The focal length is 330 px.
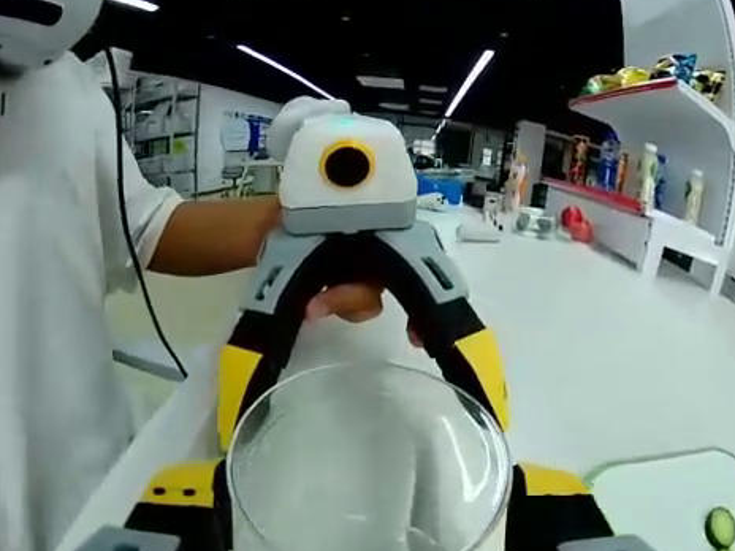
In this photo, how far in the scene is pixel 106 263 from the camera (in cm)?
29.8

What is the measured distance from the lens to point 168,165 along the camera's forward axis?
4.27m

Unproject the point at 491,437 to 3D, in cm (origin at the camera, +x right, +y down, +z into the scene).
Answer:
(5.1, 6.6, 11.8)

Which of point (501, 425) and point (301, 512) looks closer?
point (301, 512)

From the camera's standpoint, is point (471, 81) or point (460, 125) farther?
point (460, 125)

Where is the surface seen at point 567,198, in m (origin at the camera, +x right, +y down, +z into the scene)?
(0.715, -0.293, 1.028)

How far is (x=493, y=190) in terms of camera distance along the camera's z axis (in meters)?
1.09

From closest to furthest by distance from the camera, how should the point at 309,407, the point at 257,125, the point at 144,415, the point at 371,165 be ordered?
the point at 309,407, the point at 371,165, the point at 144,415, the point at 257,125

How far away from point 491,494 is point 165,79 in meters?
5.66

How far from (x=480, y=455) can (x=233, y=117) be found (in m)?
6.83

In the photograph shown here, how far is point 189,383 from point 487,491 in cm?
20.0

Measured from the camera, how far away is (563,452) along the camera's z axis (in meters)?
0.16

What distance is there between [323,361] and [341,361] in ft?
0.04

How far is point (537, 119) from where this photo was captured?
17.989 feet

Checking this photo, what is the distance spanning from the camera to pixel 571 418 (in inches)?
7.46

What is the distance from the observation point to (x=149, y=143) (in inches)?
154.35

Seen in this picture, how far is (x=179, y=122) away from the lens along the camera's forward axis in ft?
13.55

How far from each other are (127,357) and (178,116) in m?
5.15

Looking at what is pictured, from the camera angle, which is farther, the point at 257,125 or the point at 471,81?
the point at 257,125

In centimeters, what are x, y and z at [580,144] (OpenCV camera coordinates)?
(82.7, -53.8, 105.0)

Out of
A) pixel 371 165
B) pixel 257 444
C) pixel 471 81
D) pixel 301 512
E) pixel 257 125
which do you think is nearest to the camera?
pixel 301 512

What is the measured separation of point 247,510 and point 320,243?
145 millimetres

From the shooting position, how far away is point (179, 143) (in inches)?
168.04
